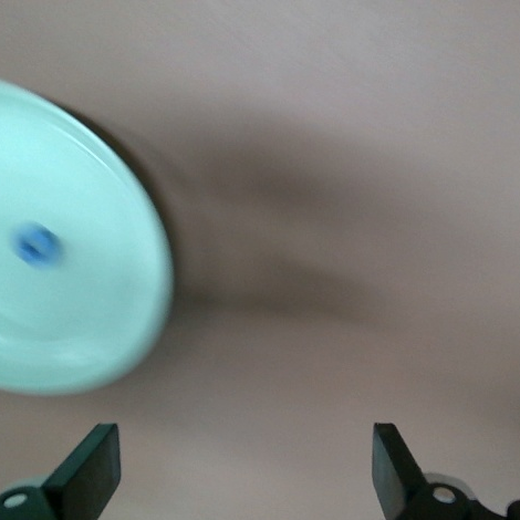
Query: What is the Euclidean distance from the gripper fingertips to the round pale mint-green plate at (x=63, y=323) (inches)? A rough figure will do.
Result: 7
